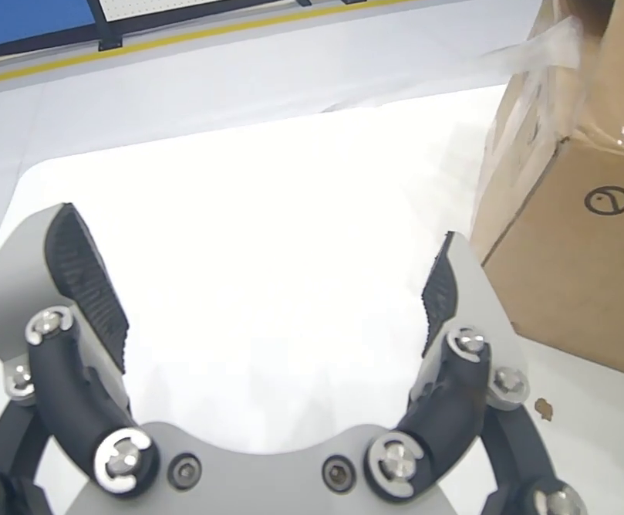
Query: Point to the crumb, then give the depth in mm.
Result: (543,405), 266 mm
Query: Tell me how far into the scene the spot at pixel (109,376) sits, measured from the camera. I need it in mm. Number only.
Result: 91
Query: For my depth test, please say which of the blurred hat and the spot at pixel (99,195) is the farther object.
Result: not in this picture
